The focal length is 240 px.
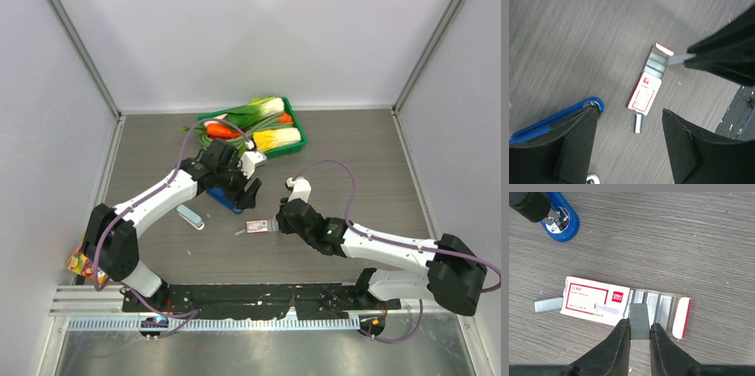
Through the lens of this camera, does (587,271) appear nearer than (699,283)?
No

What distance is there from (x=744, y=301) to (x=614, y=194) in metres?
0.166

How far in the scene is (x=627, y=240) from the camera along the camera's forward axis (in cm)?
24.4

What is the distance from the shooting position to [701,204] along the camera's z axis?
0.227m

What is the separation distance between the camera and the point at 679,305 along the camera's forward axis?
0.213 metres

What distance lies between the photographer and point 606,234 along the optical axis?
0.251 metres

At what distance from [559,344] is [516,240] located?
12.9cm

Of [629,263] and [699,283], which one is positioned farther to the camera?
[629,263]

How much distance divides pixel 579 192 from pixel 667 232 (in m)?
0.107

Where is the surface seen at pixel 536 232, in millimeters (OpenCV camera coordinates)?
(-106, -57, 275)

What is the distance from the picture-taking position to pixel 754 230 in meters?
0.211

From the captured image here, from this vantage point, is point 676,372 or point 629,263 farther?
point 629,263

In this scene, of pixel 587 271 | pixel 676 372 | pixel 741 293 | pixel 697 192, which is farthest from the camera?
pixel 587 271

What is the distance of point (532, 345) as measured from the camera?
0.261m

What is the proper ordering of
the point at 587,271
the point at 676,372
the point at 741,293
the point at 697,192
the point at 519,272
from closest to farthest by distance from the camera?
the point at 676,372, the point at 741,293, the point at 697,192, the point at 587,271, the point at 519,272

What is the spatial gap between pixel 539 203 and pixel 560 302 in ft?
0.323

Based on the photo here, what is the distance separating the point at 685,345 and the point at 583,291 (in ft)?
0.365

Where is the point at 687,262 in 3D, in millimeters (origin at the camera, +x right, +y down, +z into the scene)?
(52, -20, 225)

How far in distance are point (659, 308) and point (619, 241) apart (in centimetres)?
7.9

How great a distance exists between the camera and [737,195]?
0.219 metres

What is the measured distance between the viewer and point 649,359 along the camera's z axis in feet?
0.736

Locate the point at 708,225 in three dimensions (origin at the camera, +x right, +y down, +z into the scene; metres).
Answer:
(0.071, -0.054, 0.223)

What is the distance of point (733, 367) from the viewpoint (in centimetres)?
3.3
